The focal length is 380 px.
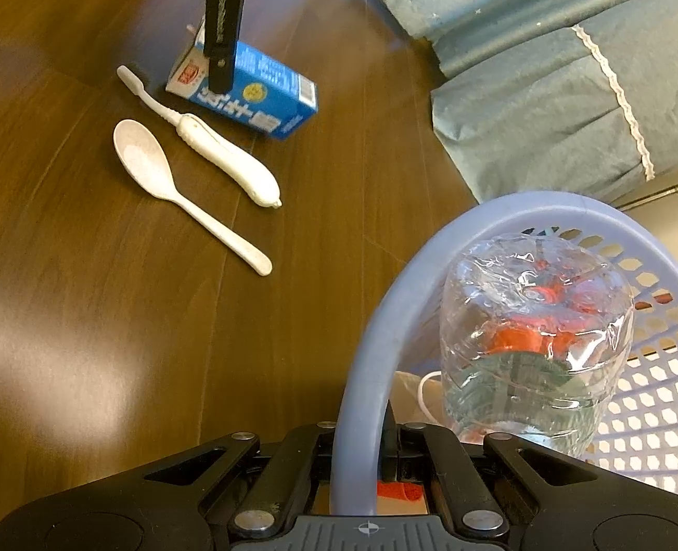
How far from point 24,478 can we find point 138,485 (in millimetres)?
151

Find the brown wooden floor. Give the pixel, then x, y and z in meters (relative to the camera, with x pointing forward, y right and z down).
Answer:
[83, 319], at (0.193, -0.148, 0.022)

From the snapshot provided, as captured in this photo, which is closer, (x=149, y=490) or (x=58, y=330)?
(x=149, y=490)

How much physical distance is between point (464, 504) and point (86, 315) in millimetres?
220

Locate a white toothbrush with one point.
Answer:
(208,142)

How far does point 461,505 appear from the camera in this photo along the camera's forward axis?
2.34 inches

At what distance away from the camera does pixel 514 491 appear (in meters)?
0.066

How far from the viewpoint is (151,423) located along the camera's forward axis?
204mm

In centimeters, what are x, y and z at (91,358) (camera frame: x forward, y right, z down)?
(18.9, -14.0, 4.4)

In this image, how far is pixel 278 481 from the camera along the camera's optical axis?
69 mm

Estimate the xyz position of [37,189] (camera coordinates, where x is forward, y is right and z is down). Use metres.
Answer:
(0.192, -0.187, -0.063)

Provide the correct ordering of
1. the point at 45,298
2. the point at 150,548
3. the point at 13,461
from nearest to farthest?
the point at 150,548, the point at 13,461, the point at 45,298

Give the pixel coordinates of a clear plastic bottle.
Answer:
[531, 340]

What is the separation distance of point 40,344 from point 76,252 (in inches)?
2.50

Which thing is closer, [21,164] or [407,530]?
[407,530]

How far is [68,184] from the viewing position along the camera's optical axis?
212mm

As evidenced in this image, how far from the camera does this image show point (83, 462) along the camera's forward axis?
161mm

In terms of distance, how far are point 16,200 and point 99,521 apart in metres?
0.222

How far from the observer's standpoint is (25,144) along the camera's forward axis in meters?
0.191

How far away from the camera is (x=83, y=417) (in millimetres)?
171

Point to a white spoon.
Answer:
(171, 184)
